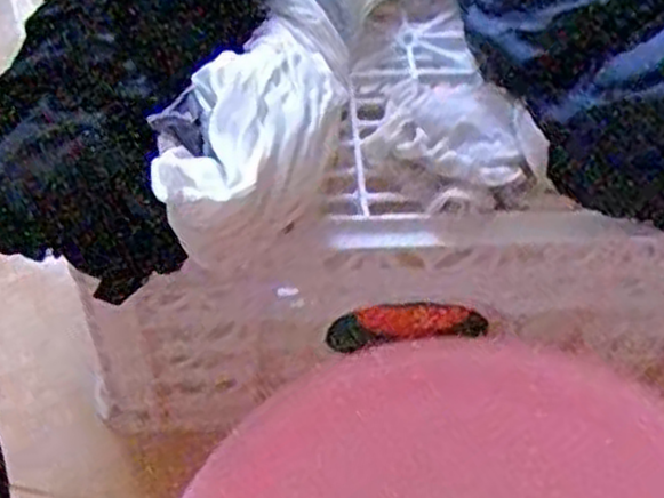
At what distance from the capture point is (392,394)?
621 millimetres

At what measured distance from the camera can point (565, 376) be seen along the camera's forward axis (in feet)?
2.119

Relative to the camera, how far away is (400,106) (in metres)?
0.562

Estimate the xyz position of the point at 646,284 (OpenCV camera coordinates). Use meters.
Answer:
(0.203, 0.022, 0.612)

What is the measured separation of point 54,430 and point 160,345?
0.546 ft

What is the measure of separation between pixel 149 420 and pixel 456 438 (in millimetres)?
252

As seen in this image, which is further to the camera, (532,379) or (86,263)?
(532,379)

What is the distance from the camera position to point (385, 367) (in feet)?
2.020

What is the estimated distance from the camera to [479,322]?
2.053 feet

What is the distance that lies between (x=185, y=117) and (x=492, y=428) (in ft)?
1.045

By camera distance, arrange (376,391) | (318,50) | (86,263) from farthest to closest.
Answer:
(376,391) > (318,50) > (86,263)

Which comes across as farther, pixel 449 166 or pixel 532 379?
pixel 532 379

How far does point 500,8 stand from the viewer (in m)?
0.543

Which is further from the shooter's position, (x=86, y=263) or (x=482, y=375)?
(x=482, y=375)

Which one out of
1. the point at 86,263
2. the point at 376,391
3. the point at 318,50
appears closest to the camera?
the point at 86,263

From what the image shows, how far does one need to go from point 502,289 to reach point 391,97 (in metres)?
0.148

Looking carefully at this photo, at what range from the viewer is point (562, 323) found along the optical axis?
637 mm

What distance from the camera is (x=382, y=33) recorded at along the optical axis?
61.8 centimetres

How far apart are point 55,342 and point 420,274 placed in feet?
1.165

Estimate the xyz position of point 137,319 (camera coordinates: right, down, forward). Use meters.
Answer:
(-0.131, 0.048, 0.601)

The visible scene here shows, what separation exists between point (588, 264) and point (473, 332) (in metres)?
0.091

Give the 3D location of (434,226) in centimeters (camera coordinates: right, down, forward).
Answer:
(5.9, -1.3, 52.6)

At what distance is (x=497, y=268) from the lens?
59.1cm
